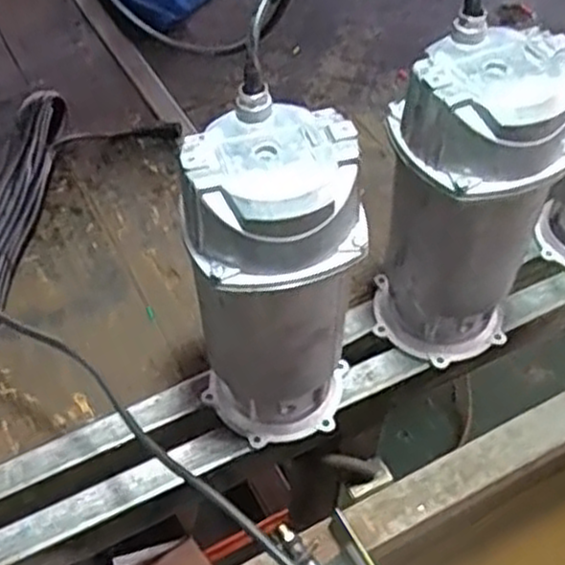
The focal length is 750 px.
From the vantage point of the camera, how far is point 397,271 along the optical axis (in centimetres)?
71.6

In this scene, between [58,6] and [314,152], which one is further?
[58,6]

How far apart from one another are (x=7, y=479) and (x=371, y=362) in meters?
0.368

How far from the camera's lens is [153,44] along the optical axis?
3.851 feet

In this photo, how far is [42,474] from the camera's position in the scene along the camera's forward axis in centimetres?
68.3

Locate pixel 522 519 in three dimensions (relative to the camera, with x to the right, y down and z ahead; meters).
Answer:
(0.262, 0.260, 0.838)

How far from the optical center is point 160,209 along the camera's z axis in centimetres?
89.9

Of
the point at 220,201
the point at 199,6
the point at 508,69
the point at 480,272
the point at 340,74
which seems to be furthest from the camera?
the point at 199,6

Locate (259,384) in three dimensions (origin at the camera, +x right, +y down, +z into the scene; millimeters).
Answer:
(-20, 87, 639)

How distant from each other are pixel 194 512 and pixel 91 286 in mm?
620

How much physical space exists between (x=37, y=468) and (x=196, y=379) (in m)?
0.173

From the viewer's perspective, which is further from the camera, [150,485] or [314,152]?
[150,485]

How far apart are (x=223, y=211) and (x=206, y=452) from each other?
286 millimetres

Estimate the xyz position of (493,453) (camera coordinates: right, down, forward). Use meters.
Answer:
(0.193, 0.157, 0.699)

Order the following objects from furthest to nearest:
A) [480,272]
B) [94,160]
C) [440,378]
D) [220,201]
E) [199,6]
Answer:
[199,6]
[94,160]
[440,378]
[480,272]
[220,201]

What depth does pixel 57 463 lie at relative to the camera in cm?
68.9

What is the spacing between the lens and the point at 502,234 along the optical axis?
62.8 cm

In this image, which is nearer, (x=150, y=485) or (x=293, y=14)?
(x=150, y=485)

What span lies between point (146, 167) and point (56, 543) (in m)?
0.488

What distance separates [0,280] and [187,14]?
23.88 inches

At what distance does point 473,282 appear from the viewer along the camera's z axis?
677 mm

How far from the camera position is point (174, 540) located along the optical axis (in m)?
1.304

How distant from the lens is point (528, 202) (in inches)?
23.65
